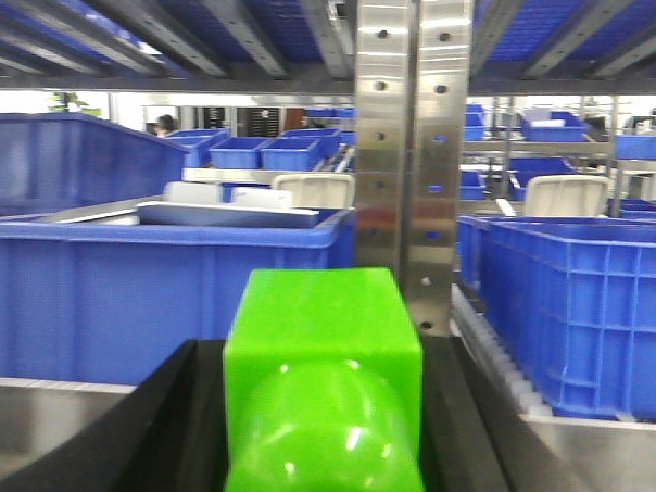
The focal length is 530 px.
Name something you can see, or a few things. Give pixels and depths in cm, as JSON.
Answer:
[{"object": "blue tub", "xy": [142, 299], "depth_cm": 48.3}, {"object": "green block", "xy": [324, 391], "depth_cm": 8.0}, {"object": "ribbed crate", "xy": [587, 311], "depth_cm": 49.0}]

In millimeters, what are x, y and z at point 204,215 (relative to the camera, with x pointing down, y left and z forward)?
(-32, 130, 564)

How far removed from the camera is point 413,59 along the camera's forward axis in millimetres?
517

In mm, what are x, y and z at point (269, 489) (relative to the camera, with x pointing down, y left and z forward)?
(31, 8, 71)

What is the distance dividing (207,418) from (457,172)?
0.467 metres

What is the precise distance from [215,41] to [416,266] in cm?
68.6

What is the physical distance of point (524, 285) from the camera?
2.005 feet

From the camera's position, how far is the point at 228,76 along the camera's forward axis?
3.826ft

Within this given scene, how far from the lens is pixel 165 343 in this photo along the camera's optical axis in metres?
0.513

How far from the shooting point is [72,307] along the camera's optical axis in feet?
1.592

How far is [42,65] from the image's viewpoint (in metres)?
1.143

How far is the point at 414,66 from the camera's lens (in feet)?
1.707

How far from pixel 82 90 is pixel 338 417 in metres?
1.295

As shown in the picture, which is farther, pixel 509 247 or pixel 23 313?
pixel 509 247

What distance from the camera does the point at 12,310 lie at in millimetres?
509

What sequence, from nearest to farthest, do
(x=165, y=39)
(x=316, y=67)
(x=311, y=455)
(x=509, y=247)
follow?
(x=311, y=455) < (x=509, y=247) < (x=165, y=39) < (x=316, y=67)

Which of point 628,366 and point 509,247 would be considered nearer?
point 628,366
